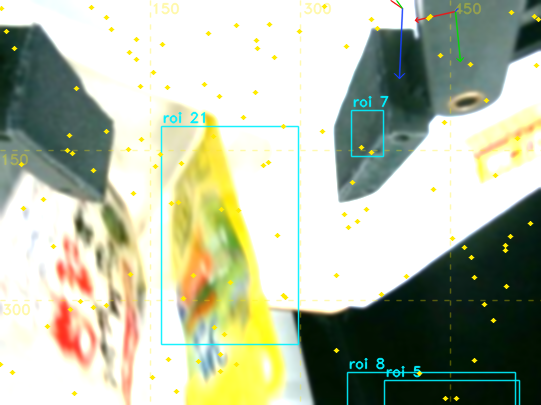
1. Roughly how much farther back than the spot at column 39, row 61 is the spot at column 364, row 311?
1596 millimeters
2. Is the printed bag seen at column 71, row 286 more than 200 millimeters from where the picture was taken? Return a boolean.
false
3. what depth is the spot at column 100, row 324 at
147 millimeters
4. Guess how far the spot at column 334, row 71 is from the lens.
269 millimeters
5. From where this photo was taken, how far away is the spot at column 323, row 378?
1371 millimeters
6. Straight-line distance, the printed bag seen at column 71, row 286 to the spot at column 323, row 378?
1410 millimeters
